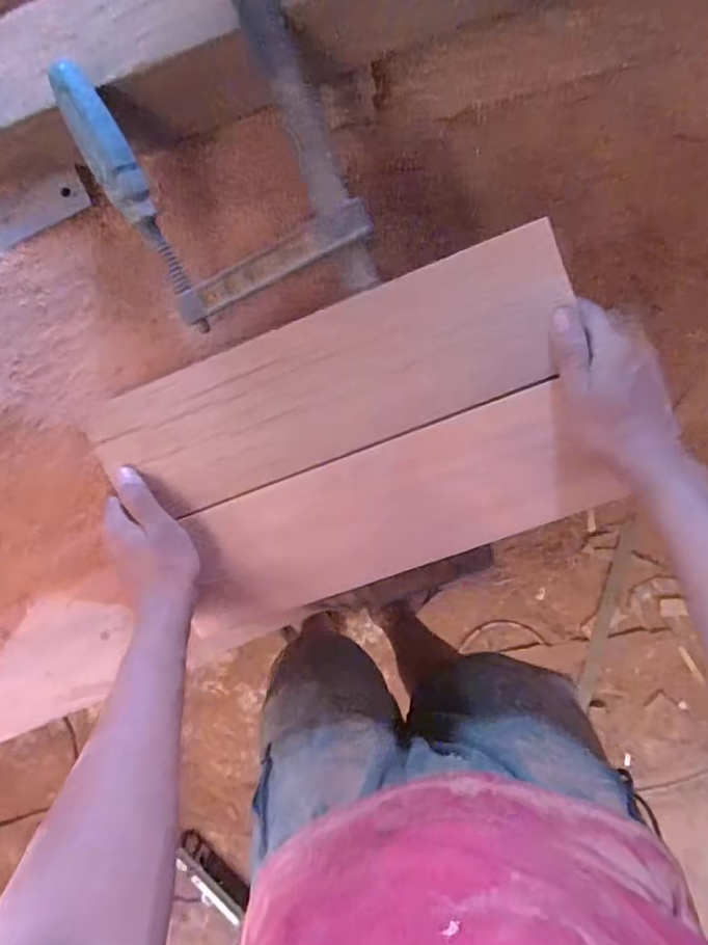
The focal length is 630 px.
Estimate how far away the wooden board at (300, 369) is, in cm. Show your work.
Opposite edges: (105, 471), (570, 285)
Actual size ≈ 40.0 cm
Apparent size = √((570 - 105)² + (471 - 285)²) = 501 px
Depth = focal length × actual size / apparent size = 630 × 40.0 / 501 = 50.3 cm
